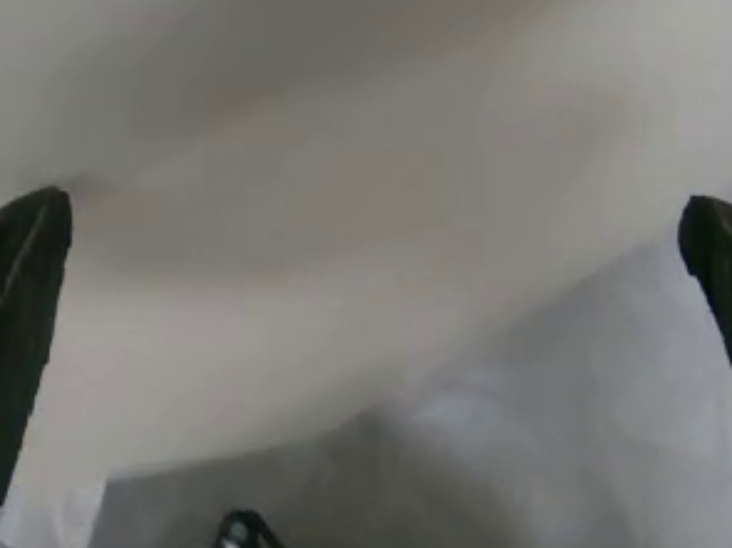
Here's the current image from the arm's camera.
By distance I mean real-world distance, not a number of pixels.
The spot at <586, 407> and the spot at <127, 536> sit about 44.1 cm from each other.
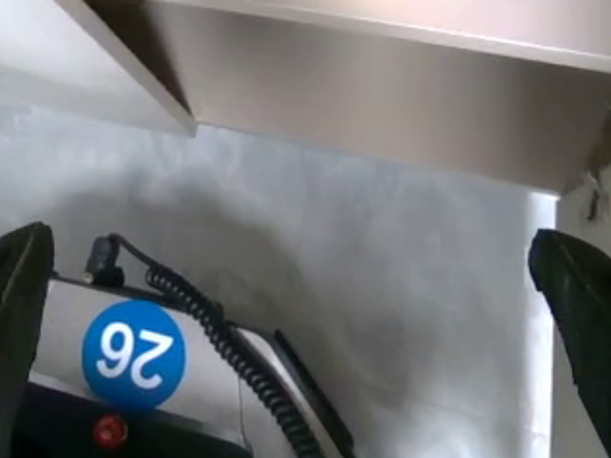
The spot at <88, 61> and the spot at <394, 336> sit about 45.8 cm from each other.
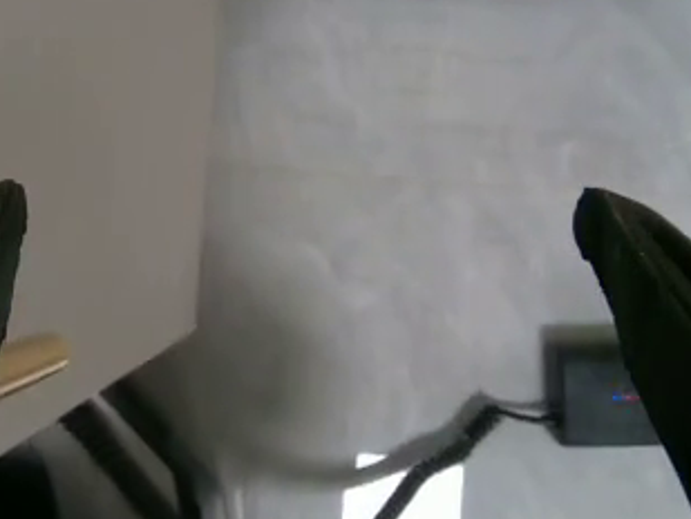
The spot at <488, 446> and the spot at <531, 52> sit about 41.0 cm from each other.
